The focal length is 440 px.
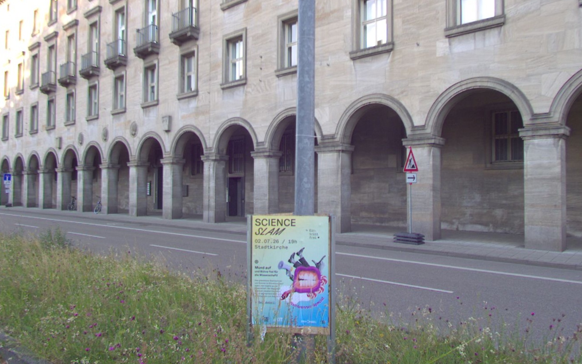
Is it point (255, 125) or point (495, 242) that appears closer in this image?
point (495, 242)

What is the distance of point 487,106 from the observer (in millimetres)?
16692

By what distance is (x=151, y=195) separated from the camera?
103ft

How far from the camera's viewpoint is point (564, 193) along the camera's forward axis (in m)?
12.2

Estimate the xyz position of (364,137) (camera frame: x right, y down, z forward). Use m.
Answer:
(3.32, -1.95, 20.17)

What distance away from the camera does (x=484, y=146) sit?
55.0 feet

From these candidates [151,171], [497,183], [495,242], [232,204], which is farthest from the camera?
[151,171]

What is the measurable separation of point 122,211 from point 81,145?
575 centimetres

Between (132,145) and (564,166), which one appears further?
(132,145)

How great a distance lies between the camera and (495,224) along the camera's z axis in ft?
54.1

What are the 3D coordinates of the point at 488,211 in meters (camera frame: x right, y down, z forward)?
(7.33, 1.04, 16.62)

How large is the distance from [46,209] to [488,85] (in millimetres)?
34864

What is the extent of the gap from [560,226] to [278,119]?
11.0 metres

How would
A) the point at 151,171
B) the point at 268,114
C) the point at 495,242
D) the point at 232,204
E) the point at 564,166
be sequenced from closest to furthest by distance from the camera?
the point at 564,166 < the point at 495,242 < the point at 268,114 < the point at 232,204 < the point at 151,171

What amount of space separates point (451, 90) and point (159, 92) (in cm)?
1665

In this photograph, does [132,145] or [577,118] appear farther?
[132,145]

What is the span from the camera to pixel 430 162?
14.6 m

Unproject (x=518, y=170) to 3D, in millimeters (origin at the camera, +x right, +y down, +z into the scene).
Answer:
(8136, -395, 16037)

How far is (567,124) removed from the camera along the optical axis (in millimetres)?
12152

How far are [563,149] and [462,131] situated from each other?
5.26m

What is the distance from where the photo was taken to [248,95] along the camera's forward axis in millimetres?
20147

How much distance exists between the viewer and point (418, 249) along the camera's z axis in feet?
42.3

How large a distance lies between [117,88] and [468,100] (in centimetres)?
2164
